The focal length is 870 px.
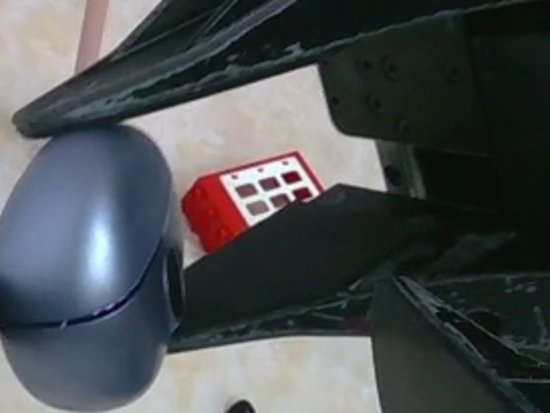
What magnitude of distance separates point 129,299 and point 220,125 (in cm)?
51.5

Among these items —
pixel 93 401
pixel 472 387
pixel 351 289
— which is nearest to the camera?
pixel 472 387

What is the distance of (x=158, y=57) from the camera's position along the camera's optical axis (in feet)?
0.56

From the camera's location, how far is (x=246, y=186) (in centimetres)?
59.0

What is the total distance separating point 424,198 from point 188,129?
43.4cm

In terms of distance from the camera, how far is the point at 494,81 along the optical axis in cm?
17.7

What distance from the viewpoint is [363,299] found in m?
0.18

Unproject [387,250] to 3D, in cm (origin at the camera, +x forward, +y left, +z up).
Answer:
(18.8, -2.3, -0.9)

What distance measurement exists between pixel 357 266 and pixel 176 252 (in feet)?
0.13

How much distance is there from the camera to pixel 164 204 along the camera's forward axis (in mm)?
162

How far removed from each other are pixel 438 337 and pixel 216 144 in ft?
1.75

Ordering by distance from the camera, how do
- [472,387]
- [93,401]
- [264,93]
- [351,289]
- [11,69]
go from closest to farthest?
[472,387]
[93,401]
[351,289]
[11,69]
[264,93]

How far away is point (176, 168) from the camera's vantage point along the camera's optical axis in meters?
0.61

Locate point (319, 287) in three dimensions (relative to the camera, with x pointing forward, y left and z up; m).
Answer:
(0.182, -0.008, -0.016)

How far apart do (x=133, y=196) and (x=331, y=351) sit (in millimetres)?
451

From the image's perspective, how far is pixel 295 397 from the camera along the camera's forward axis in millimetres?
554

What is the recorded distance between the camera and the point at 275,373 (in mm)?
557

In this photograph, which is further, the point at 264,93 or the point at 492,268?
the point at 264,93

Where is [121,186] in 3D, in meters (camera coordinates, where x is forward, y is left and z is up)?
(0.154, 0.028, 0.004)

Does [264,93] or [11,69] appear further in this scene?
[264,93]

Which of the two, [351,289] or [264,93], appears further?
[264,93]

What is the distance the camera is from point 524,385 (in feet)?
0.33

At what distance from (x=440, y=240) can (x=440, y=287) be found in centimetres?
1.4
